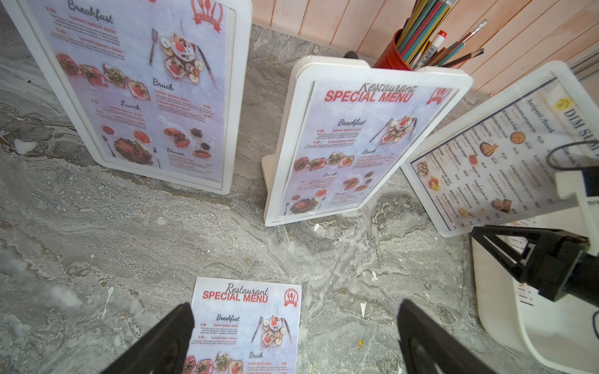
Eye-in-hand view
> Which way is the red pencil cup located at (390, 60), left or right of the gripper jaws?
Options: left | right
right
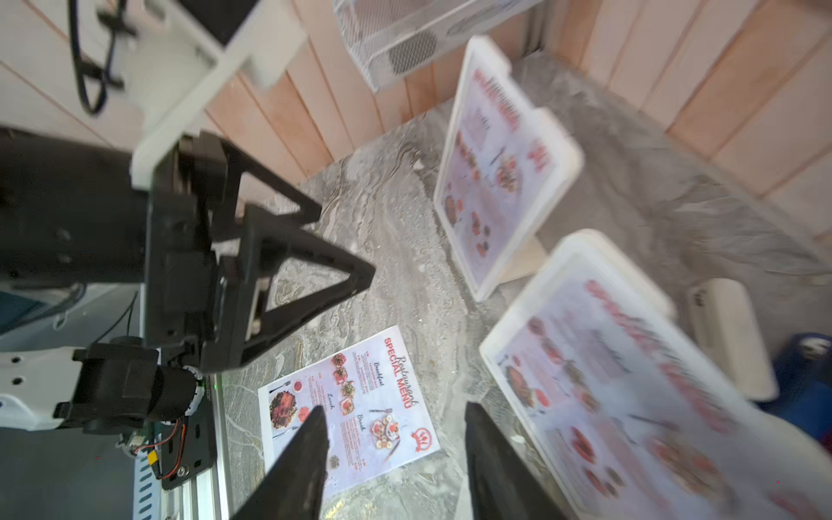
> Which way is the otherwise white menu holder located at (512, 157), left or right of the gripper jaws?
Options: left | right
right
